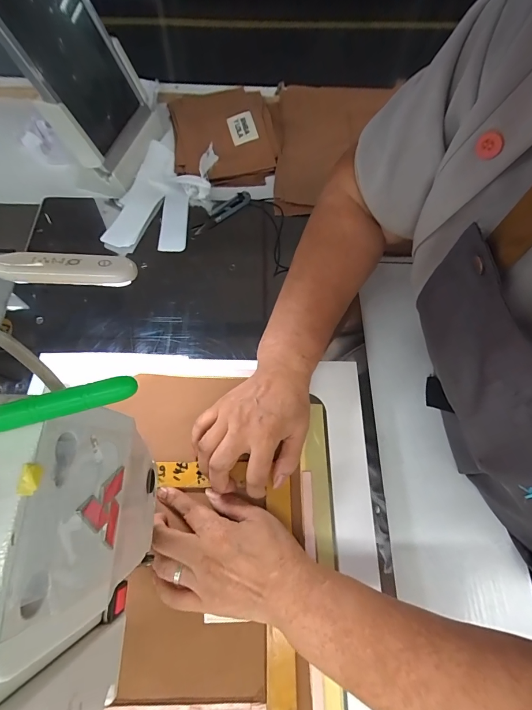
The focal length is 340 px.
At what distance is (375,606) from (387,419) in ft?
0.681

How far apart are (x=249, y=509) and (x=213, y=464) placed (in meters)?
0.057

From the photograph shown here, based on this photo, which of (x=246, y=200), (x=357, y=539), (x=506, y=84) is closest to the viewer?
(x=506, y=84)

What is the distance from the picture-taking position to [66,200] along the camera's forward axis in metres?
0.507

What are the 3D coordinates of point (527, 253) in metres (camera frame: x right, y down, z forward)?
(0.163, -0.064, 0.212)

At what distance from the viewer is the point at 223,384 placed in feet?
1.335

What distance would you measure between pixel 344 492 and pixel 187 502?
0.537ft

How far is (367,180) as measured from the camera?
307 millimetres

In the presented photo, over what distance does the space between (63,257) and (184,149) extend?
0.387 meters

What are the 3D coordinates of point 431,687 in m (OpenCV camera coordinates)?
(0.101, 0.203, 0.208)

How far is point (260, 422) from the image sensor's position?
1.087 feet

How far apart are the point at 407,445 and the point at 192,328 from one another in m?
0.302

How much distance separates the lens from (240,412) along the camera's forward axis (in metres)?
0.339

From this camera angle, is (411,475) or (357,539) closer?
(357,539)

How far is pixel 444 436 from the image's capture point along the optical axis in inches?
16.37

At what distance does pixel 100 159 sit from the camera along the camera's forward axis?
47.5 cm

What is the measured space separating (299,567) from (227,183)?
533 mm

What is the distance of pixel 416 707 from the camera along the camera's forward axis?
21.0 centimetres

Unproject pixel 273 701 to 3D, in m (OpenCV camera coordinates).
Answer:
(0.006, 0.292, 0.286)

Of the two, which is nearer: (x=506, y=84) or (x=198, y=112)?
(x=506, y=84)

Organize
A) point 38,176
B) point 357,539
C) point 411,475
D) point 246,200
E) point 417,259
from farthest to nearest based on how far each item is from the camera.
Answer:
1. point 38,176
2. point 246,200
3. point 411,475
4. point 357,539
5. point 417,259

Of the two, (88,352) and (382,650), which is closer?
(382,650)

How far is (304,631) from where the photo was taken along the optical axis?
0.254m
